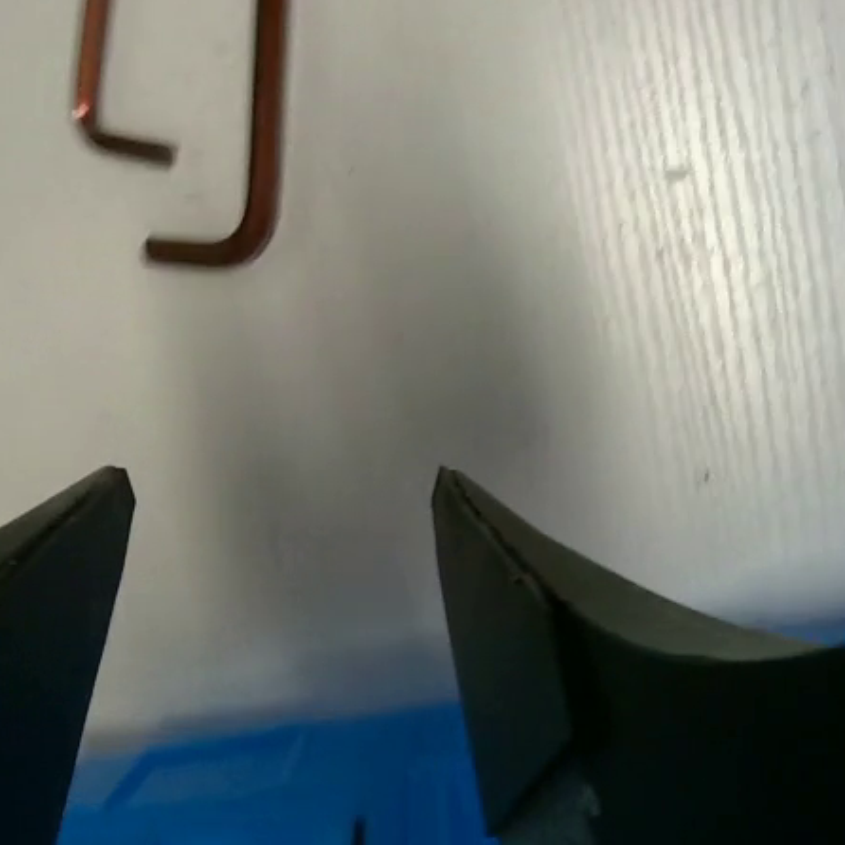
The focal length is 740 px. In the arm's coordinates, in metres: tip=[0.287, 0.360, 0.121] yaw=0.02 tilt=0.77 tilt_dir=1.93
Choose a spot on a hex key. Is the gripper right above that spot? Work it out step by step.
Hex key: at (243, 247)
Where the gripper would land: (388, 401)
Error right in the picture ≈ -0.050 m
Error up in the picture ≈ 0.050 m
Picture right, in the arm's axes = (cos(yaw), sin(yaw)) = (cos(0.02), sin(0.02)) = (1.000, 0.020)
Picture up, in the arm's axes = (-sin(yaw), cos(yaw)) = (-0.020, 1.000)
Move = error right × picture right + error up × picture up = -0.050 × (1.000, 0.020) + 0.050 × (-0.020, 1.000) = (-0.051, 0.049) m
New position = tip + move = (0.287, 0.360) + (-0.051, 0.049) = (0.236, 0.409) m
Distance to move = √((-0.051)² + 0.049²) = 0.071 m
Lined up (within 0.02 m)? 0.071 ≥ 0.02, so no
